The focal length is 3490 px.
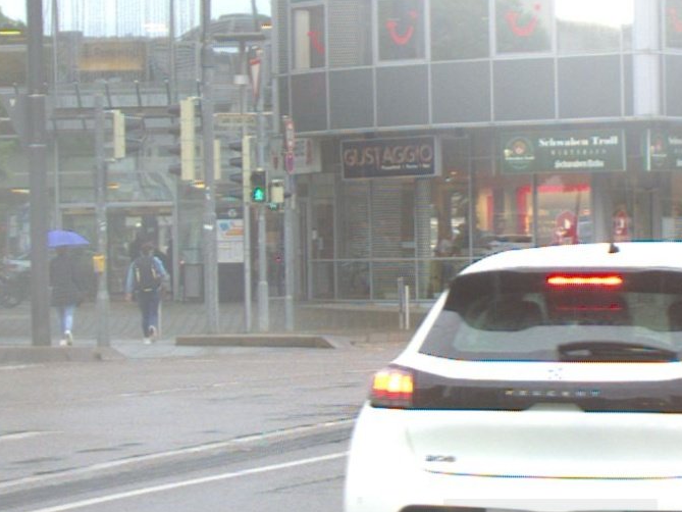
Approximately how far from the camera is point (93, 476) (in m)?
20.7

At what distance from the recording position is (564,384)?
38.1ft

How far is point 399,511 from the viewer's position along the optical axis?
38.6 ft

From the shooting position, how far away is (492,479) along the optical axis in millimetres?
11744

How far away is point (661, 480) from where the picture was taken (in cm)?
1158

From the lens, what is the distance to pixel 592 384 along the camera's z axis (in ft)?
38.3

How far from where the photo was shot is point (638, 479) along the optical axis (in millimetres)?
11588

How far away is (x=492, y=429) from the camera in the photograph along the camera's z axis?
38.4 feet

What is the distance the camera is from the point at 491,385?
11787 millimetres
